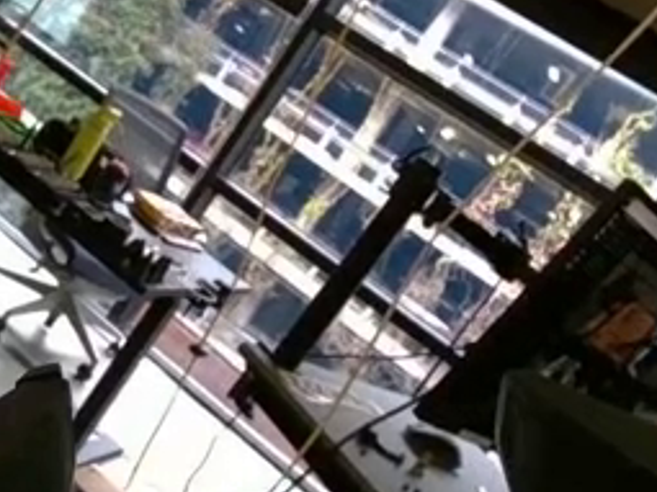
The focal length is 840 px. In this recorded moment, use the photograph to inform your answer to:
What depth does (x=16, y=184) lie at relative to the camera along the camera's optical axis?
2.240 meters

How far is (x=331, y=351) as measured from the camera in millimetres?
1386

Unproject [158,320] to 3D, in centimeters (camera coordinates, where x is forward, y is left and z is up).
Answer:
(245.7, 51.4, -22.4)

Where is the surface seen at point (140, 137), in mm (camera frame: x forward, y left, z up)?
(3300, 763, 437)

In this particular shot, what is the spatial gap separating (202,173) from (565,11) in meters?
1.610

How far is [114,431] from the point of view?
295.9 cm

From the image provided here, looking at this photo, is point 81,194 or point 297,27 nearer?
point 81,194

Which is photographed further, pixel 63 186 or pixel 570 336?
pixel 63 186

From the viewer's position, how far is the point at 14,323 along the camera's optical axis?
3214 mm

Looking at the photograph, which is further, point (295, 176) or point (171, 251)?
point (295, 176)

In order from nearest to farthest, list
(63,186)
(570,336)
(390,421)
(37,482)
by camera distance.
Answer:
1. (37,482)
2. (570,336)
3. (390,421)
4. (63,186)

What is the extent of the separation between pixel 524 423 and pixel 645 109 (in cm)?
354.7

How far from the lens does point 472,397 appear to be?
1.047 meters

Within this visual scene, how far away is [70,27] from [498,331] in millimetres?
3340

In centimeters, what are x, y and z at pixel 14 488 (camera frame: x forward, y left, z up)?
(7.6, 3.0, -2.3)

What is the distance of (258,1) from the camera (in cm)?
365.3

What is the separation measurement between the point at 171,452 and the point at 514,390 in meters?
3.113

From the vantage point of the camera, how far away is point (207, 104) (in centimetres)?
370.3

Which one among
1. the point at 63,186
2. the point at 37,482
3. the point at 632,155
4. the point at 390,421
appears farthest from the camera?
the point at 632,155

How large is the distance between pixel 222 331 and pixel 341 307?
2.221 m

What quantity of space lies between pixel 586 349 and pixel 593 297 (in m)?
0.078

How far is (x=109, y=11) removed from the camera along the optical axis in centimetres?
379.1

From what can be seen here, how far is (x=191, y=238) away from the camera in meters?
2.707
